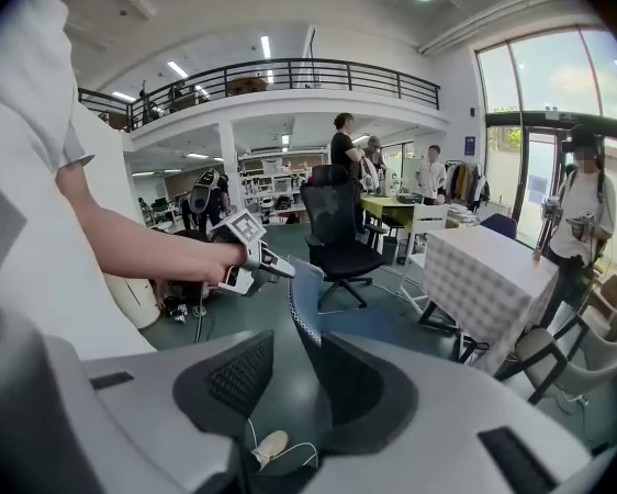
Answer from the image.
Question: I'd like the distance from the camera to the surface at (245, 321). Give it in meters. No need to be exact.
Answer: approx. 1.3 m

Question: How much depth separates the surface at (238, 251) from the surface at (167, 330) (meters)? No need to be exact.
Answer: approx. 0.8 m

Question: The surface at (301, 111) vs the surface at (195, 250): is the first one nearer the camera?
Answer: no

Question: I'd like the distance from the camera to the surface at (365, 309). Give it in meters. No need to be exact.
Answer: approx. 1.4 m

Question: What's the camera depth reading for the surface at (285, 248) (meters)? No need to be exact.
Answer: approx. 2.6 m

